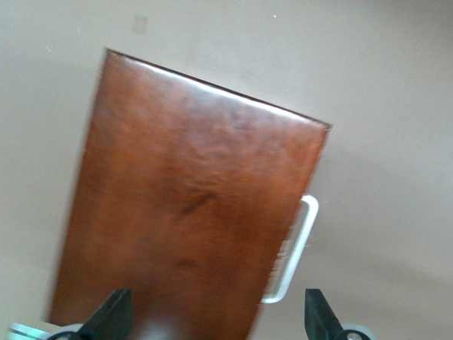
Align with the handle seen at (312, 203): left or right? I'm going with right.
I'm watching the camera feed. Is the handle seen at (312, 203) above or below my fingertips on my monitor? In the photo, the handle seen at (312, 203) is above the fingertips.
